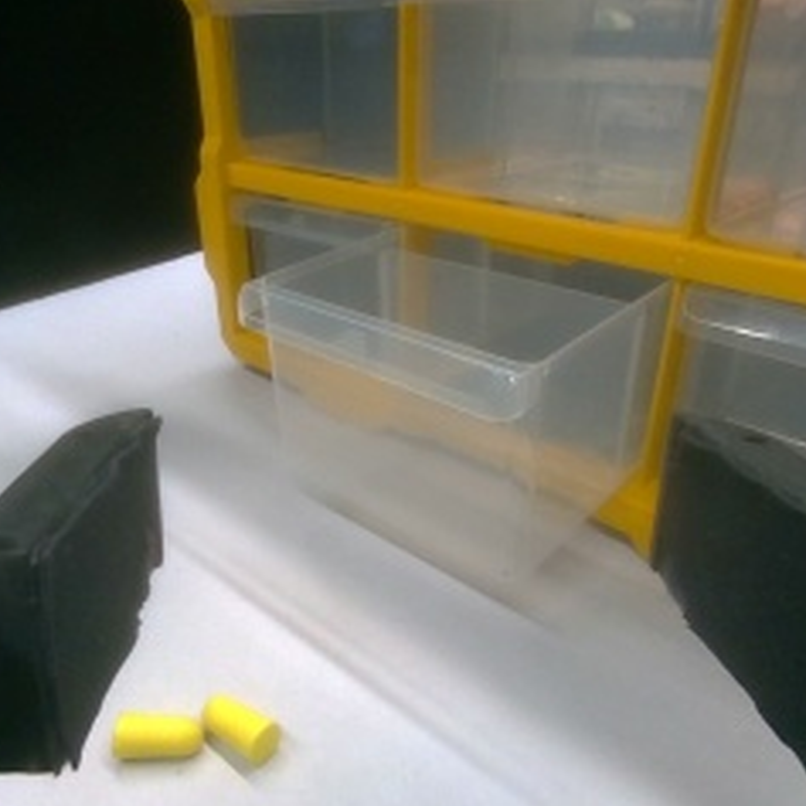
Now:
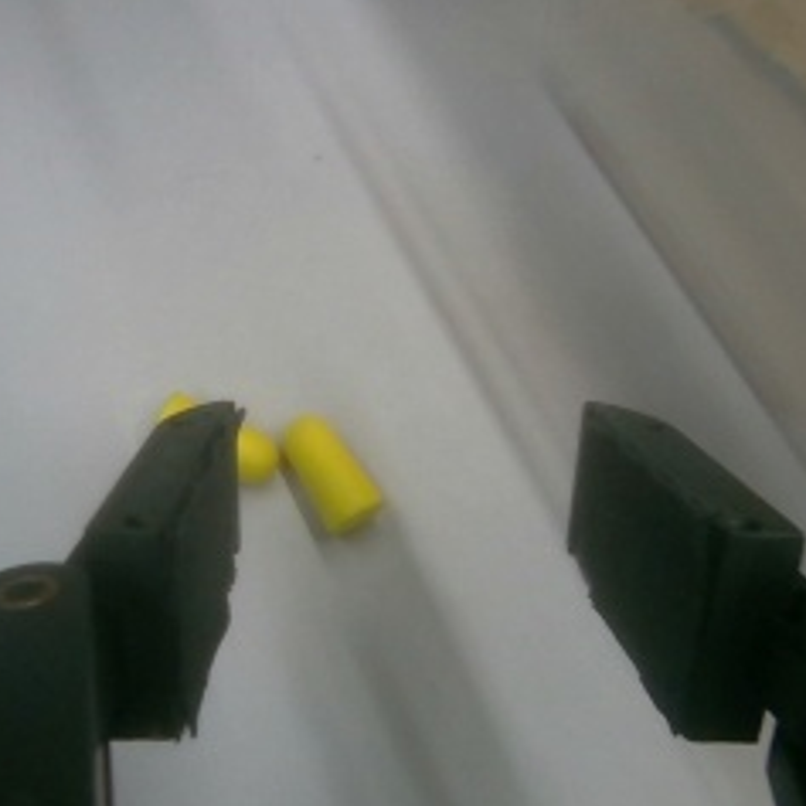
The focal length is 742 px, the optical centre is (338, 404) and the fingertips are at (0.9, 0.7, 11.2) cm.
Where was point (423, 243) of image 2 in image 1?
[257, 589]
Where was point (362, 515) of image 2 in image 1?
[264, 739]
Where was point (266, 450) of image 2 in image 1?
[193, 729]
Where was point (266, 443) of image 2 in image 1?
[192, 724]
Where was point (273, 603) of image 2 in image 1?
out of view
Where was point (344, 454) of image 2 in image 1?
[242, 705]
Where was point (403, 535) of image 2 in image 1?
[301, 746]
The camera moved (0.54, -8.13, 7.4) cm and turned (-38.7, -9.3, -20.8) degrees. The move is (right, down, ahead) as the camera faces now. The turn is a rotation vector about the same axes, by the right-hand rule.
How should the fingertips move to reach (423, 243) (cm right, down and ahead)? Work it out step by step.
Same point in image 1: (257, 589)
Lens distortion: small
Without the rotation = (257, 589) rotated by (38.7, 9.3, 20.8) degrees = (412, 52)
Shift in y = 52 - 243 = -191 px
Pixels from centre = 52 - 404 = -352 px
Depth = (focal length * move down - pixels from centre * move ahead) / shift = (742 * (-8.13) - (-352) * 7.4) / (-191) = (-6032.46 - (-2604.8)) / (-191) = -3427.66 / (-191) = 17.9 cm
Right of the camera = (x - centre x) * depth / focal length = (423 - 338) * 17.9 / 742 = 2.1 cm
Down from the camera = (y - centre y) * depth / focal length = (243 - 404) * 17.9 / 742 = -3.9 cm
From the fingertips = (right, down, depth) - fingertips = (2.1, -3.9, 17.9) - (0.9, 0.7, 11.2) = (1.2, -4.6, 6.7) cm
Would the fingertips close on that exact spot? no
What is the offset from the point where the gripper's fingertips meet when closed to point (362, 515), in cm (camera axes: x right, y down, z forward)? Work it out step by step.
Same point in image 1: (264, 739)
Lens distortion: small
Without the rotation = (264, 739) rotated by (38.7, 9.3, 20.8) degrees = (370, 199)
Shift in y = 199 - 515 = -316 px
Pixels from centre = 199 - 404 = -205 px
Depth = (focal length * move down - pixels from centre * move ahead) / shift = (742 * (-8.13) - (-205) * 7.4) / (-316) = (-6032.46 - (-1517)) / (-316) = -4515.46 / (-316) = 14.3 cm
Right of the camera = (x - centre x) * depth / focal length = (362 - 338) * 14.3 / 742 = 0.5 cm
Down from the camera = (y - centre y) * depth / focal length = (515 - 404) * 14.3 / 742 = 2.1 cm
From the fingertips = (right, down, depth) - fingertips = (0.5, 2.1, 14.3) - (0.9, 0.7, 11.2) = (-0.4, 1.4, 3.1) cm
Would the fingertips close on that exact spot? no
